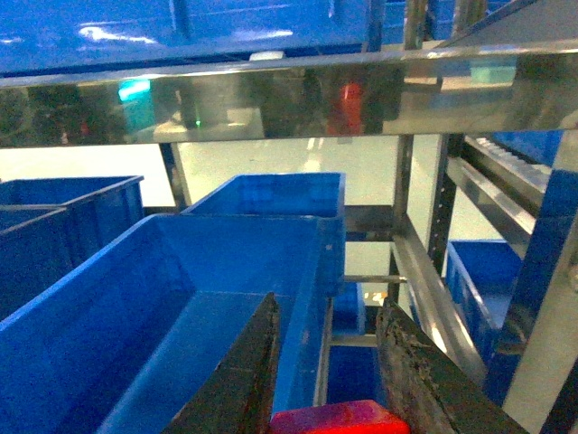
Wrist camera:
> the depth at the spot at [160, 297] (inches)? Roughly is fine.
27 in.
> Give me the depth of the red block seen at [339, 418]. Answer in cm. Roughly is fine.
8 cm.
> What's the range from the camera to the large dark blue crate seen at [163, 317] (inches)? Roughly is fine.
25 in.
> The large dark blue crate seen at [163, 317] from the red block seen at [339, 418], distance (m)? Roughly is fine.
0.63 m.
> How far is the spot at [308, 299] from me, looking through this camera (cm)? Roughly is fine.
41 cm.
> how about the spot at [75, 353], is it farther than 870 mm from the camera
No.
